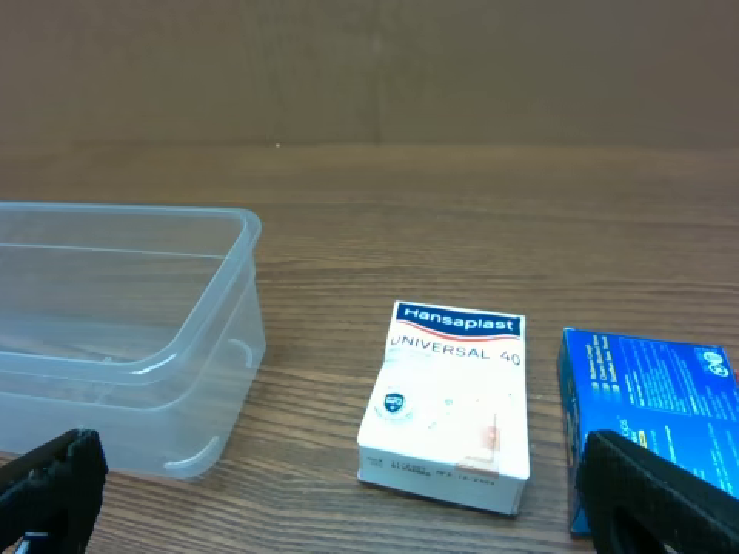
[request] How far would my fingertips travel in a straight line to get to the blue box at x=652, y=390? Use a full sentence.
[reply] The gap from the gripper tips to the blue box at x=652, y=390 is around 22.8 cm.
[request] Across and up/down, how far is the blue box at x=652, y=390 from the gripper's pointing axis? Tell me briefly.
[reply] Go 16.1 cm right and 8.7 cm down.
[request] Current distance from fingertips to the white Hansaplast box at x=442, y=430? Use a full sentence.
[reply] Measured from the fingertips, the white Hansaplast box at x=442, y=430 is 15.8 cm away.
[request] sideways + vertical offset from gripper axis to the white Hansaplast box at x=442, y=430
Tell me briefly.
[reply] It's 5.1 cm right and 9.6 cm down.
